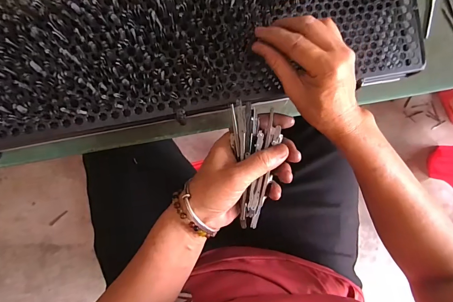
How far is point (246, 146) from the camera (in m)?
0.284
